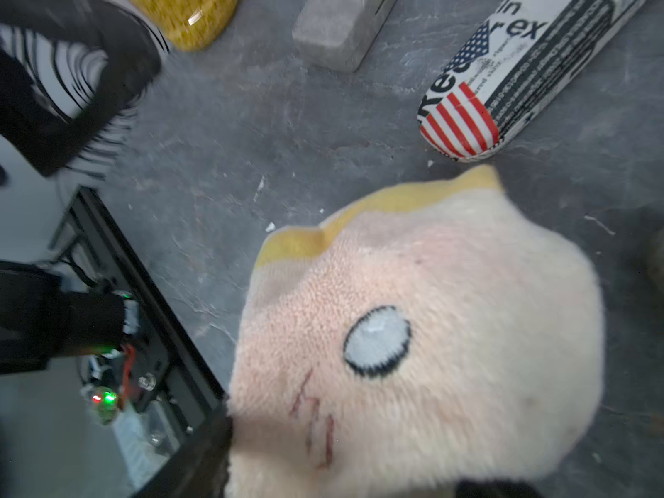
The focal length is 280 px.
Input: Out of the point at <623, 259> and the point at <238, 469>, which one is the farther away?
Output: point at <623, 259>
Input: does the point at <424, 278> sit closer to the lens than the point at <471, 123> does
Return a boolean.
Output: True
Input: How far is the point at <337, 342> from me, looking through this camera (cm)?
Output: 8.4
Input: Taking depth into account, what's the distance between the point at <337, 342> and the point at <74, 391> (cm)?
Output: 47.1
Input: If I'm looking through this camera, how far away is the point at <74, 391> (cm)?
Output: 37.2
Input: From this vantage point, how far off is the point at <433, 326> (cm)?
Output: 7.1
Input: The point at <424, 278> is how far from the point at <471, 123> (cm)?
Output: 12.6
